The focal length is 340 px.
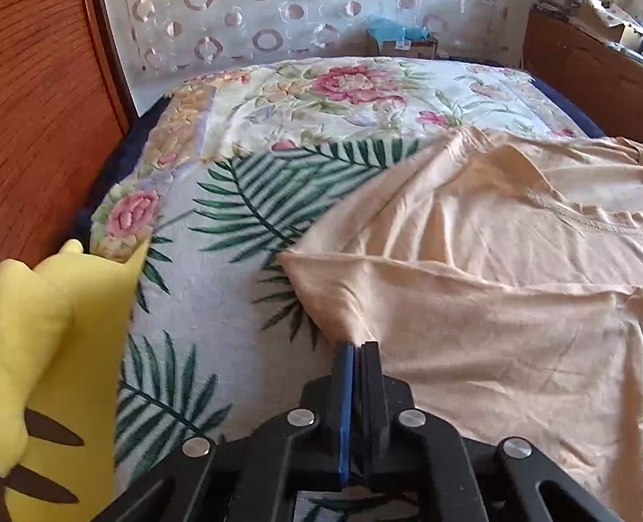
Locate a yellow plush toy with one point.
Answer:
[38,341]

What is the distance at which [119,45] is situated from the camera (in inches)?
52.48

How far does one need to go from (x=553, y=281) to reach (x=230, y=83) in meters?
1.068

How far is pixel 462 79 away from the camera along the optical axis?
96.9 centimetres

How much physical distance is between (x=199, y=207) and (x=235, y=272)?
6.0cm

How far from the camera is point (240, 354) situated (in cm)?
13.6

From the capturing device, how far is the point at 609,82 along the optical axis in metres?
0.968

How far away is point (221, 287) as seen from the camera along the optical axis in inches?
6.22

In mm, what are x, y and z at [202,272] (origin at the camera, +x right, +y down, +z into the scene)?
(-61, 5, 165)

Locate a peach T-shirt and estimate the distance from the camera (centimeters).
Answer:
(529, 286), 13.6 centimeters

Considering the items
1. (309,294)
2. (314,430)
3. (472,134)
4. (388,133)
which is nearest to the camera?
(314,430)

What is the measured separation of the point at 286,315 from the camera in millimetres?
147

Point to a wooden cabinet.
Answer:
[638, 89]

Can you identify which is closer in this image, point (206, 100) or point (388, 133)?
point (388, 133)

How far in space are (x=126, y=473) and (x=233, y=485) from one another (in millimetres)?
83

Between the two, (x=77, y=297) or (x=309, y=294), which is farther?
(x=77, y=297)

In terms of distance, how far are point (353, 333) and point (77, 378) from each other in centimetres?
28.2

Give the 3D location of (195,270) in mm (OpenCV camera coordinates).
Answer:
(-65, 5, 166)

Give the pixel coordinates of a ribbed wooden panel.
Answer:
(10, 95)

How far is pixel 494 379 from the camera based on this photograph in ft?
0.353

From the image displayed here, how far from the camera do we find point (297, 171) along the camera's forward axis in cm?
20.9
